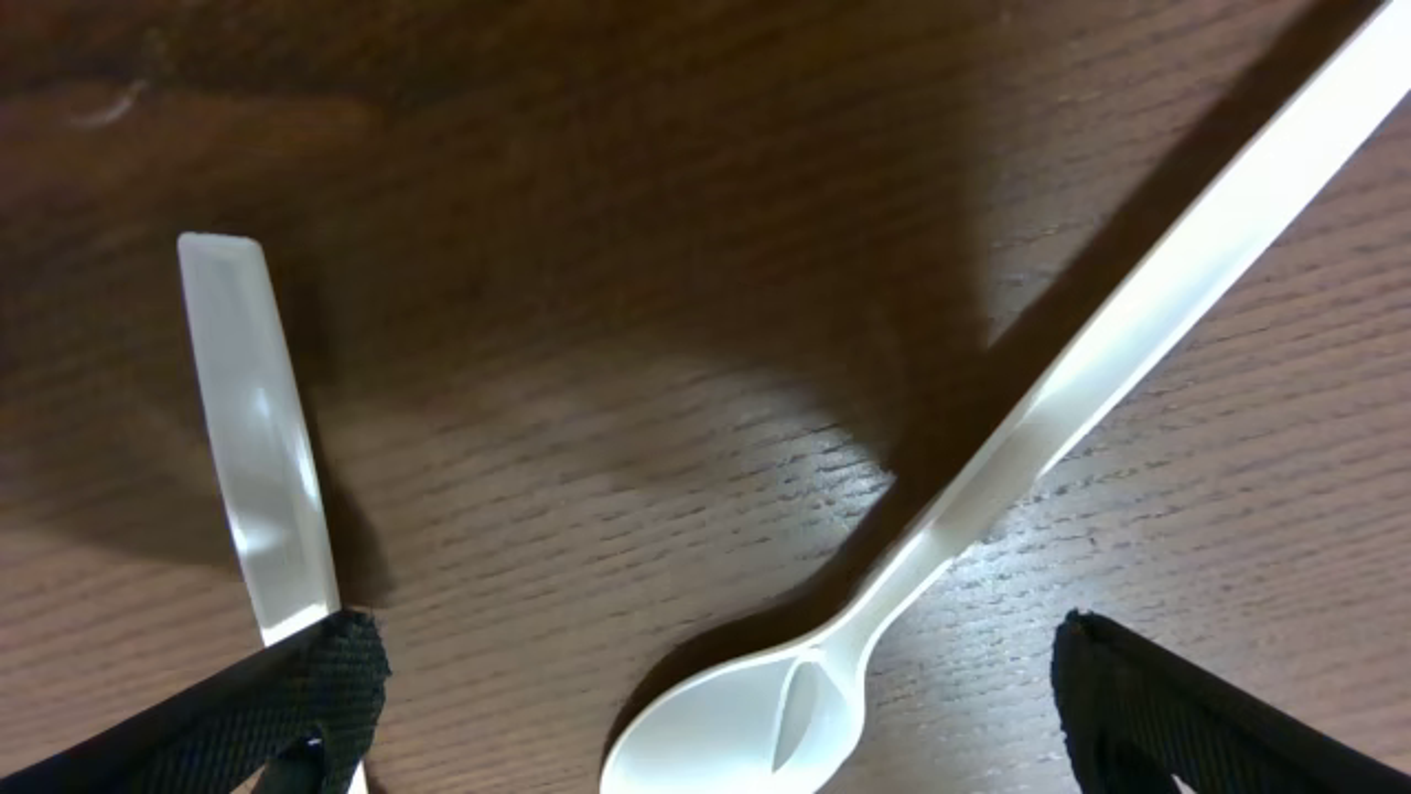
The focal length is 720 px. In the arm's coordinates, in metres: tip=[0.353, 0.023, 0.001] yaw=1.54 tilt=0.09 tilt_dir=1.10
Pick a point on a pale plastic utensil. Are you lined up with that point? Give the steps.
Pale plastic utensil: at (256, 431)
Going straight down, the gripper lands at: (698, 583)
Offset right in the picture ≈ -0.053 m
Offset up in the picture ≈ 0.031 m
Picture right, in the arm's axes = (cos(yaw), sin(yaw)) = (cos(1.54), sin(1.54)) = (0.031, 1.000)
Picture up, in the arm's axes = (-sin(yaw), cos(yaw)) = (-1.000, 0.031)
Move = offset right × picture right + offset up × picture up = -0.053 × (0.031, 1.000) + 0.031 × (-1.000, 0.031) = (-0.033, -0.052) m
New position = tip + move = (0.353, 0.023) + (-0.033, -0.052) = (0.320, -0.029) m
Distance to move = √((-0.033)² + (-0.052)²) = 0.062 m
Lined up (within 0.02 m)? 0.062 ≥ 0.02, so no
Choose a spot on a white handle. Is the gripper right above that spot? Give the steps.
White handle: at (1286, 164)
Going straight down, the gripper lands at: (698, 583)
Offset right in the picture ≈ 0.065 m
Offset up in the picture ≈ 0.061 m
Picture right, in the arm's axes = (cos(yaw), sin(yaw)) = (cos(1.54), sin(1.54)) = (0.031, 1.000)
Picture up, in the arm's axes = (-sin(yaw), cos(yaw)) = (-1.000, 0.031)
Move = offset right × picture right + offset up × picture up = 0.065 × (0.031, 1.000) + 0.061 × (-1.000, 0.031) = (-0.059, 0.067) m
New position = tip + move = (0.353, 0.023) + (-0.059, 0.067) = (0.294, 0.090) m
Distance to move = √((-0.059)² + 0.067²) = 0.089 m
Lined up (within 0.02 m)? 0.089 ≥ 0.02, so no
